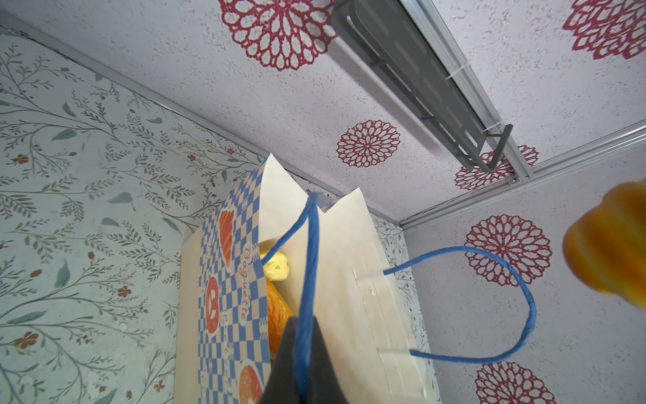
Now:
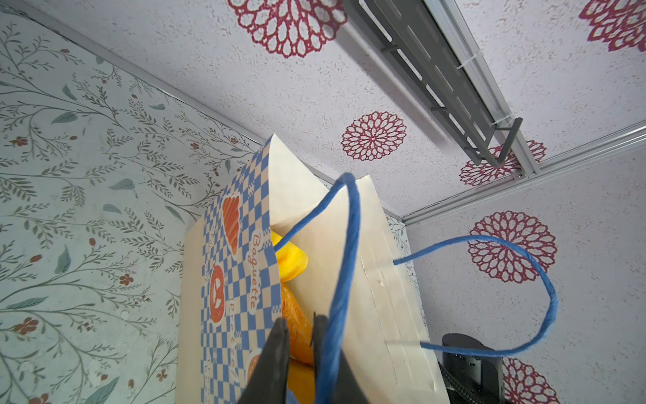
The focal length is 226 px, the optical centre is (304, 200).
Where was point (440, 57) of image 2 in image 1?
[429, 69]
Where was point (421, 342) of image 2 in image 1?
[411, 350]
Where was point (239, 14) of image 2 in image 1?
[233, 31]
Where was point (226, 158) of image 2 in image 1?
[223, 169]
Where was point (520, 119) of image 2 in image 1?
[510, 126]
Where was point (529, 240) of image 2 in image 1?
[524, 243]
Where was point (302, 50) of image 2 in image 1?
[295, 63]
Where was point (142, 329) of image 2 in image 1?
[139, 341]
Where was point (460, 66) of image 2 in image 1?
[449, 76]
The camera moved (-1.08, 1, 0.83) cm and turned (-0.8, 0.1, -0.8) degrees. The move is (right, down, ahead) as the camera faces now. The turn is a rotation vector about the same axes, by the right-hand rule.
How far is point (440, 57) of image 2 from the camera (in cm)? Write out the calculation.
Match in image 1: (429, 69)
Lens distortion: small, but non-square pixels can throw off triangulation
Depth ≈ 38.1 cm
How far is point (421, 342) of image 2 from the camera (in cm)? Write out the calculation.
Match in image 1: (411, 350)
Lens distortion: small, but non-square pixels can throw off triangulation
Depth ≈ 21.1 cm
